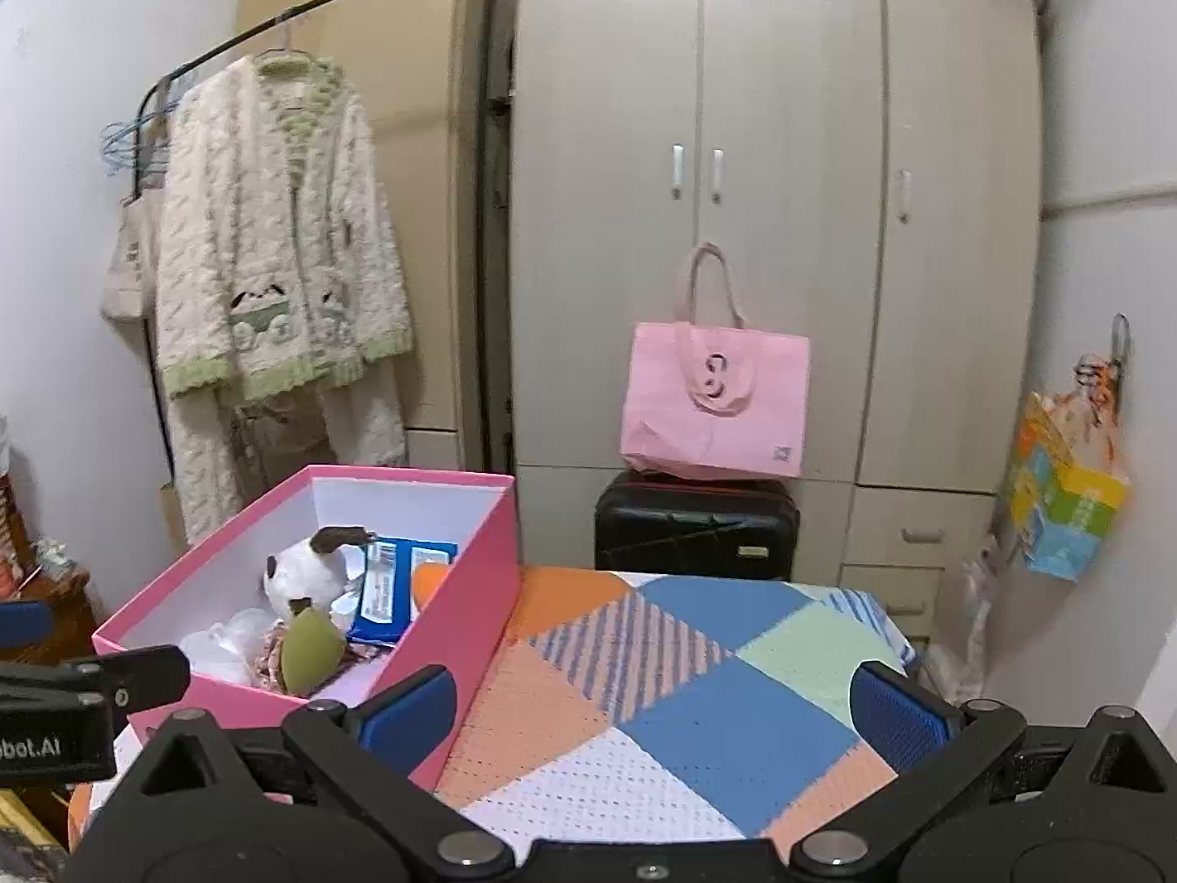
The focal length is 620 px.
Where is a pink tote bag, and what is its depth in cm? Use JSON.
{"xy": [717, 399], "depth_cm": 104.3}
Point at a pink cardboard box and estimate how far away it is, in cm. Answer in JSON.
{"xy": [211, 583], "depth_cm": 36.2}
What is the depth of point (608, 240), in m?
1.05
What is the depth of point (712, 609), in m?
0.52
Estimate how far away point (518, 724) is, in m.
0.39
